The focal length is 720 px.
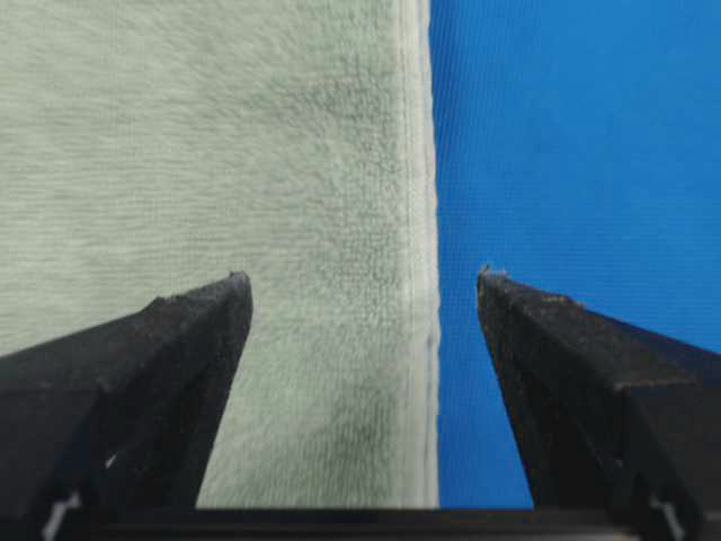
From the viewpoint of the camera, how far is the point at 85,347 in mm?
112

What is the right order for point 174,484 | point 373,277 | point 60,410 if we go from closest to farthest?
point 60,410 → point 174,484 → point 373,277

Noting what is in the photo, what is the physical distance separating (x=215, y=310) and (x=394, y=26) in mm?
90

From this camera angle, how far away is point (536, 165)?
19.6cm

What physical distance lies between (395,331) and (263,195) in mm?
48

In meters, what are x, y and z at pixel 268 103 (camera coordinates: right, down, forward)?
(-0.020, -0.042, 0.183)

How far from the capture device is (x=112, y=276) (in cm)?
18.4

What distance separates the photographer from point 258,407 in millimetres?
179

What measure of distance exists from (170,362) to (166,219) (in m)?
0.072

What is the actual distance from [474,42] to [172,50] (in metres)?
0.081

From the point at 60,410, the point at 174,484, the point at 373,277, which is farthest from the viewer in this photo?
the point at 373,277

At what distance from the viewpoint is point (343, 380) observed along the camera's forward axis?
0.582ft

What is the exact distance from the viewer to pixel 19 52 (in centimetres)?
19.1

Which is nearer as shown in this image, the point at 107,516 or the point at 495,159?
the point at 107,516

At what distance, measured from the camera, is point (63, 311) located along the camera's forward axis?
185 mm

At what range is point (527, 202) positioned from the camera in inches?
7.71

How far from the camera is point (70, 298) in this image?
0.607ft

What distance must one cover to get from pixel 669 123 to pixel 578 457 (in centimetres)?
11.0

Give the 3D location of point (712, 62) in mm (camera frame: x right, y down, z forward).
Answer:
(98, -55, 191)

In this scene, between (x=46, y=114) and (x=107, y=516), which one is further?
(x=46, y=114)

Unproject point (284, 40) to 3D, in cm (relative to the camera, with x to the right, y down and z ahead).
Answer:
(-1.6, -5.8, 18.5)

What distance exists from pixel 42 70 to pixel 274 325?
3.64 inches
